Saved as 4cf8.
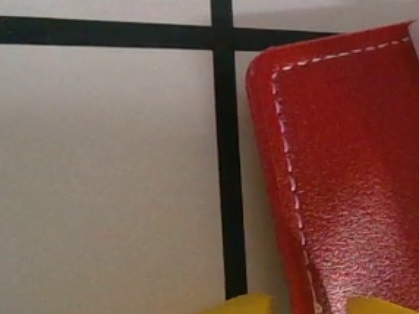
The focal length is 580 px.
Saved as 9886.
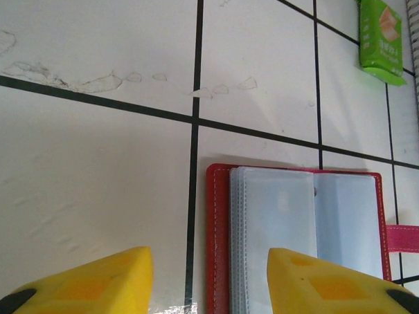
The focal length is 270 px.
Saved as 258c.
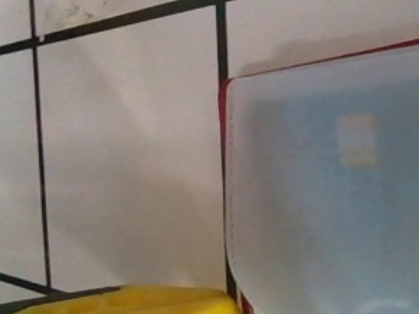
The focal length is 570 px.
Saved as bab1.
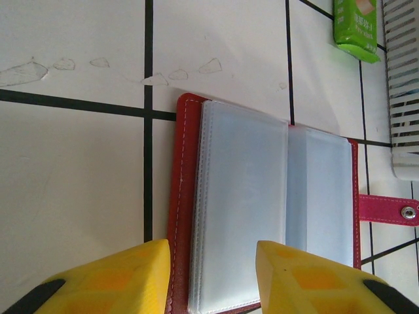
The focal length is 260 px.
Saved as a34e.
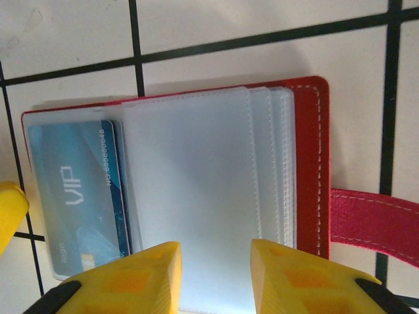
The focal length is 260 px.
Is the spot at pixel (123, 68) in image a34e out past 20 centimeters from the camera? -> no
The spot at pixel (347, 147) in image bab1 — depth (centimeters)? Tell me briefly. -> It's roughly 18.8 centimeters from the lens.
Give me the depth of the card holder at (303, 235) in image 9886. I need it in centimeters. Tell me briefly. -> 15.3 centimeters, roughly.
